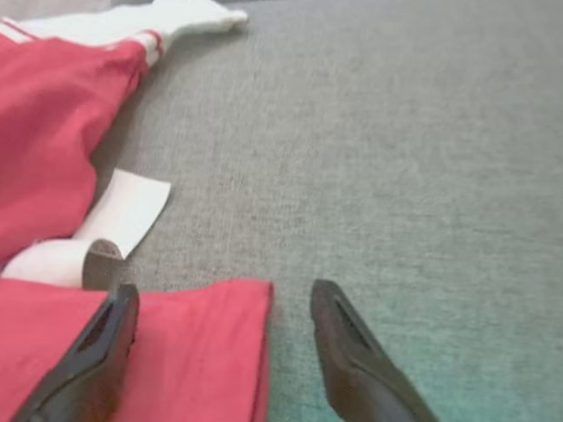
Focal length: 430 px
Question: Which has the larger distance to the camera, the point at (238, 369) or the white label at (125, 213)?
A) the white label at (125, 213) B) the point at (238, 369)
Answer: A)

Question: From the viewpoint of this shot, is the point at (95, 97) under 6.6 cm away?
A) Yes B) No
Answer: B)

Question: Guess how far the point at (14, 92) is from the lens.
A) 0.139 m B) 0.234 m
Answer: A)

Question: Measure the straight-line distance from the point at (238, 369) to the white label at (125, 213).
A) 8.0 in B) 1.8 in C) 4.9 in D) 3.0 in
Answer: D)

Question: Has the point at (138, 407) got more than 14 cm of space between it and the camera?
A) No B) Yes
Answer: A)

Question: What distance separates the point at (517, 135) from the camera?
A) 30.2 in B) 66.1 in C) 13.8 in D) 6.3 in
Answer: D)

